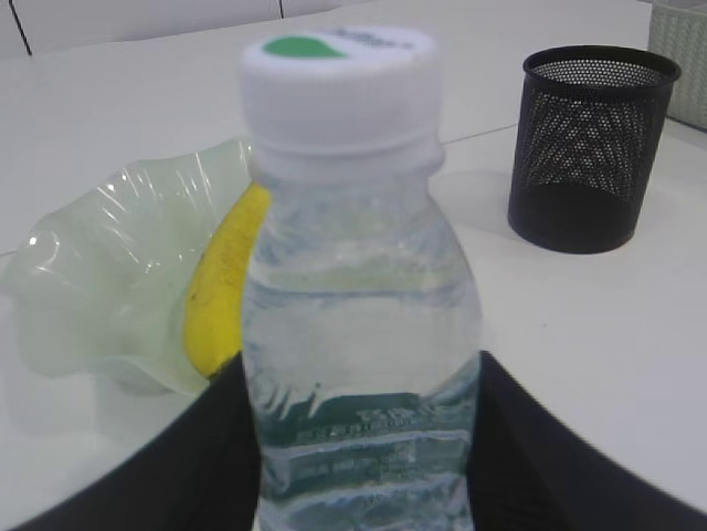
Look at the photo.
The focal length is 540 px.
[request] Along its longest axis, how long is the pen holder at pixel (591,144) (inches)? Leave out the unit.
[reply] 5.1
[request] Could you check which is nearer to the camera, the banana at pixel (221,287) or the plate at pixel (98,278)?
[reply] banana
